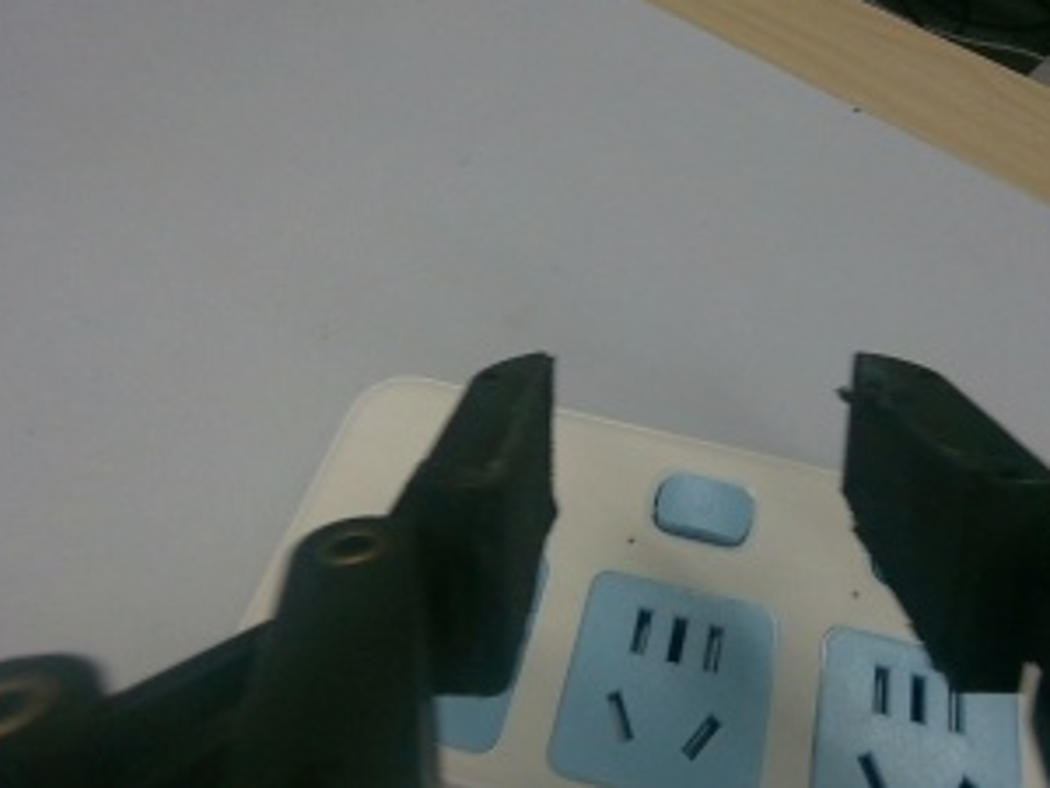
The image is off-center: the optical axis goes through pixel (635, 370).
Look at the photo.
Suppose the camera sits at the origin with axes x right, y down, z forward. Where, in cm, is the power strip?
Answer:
(1.6, 5.1, 13.1)
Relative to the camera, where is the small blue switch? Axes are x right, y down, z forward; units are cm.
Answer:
(1.3, 2.6, 14.7)
